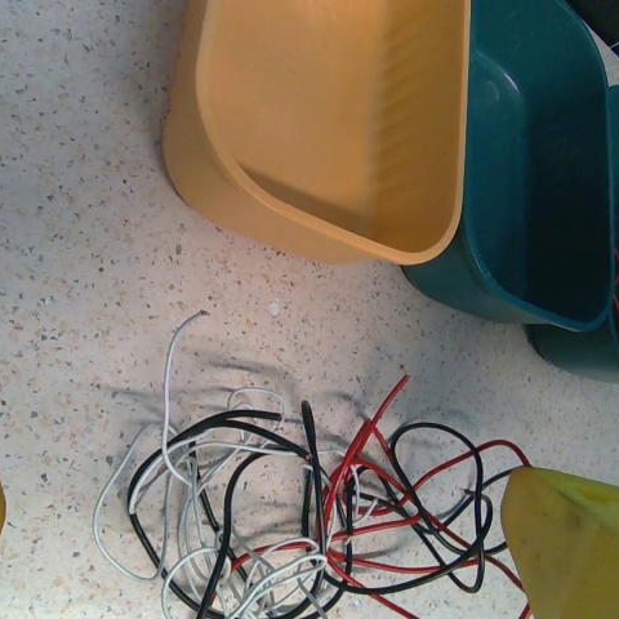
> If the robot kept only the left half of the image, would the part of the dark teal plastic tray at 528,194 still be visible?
no
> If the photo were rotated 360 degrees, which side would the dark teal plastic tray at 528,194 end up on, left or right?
right
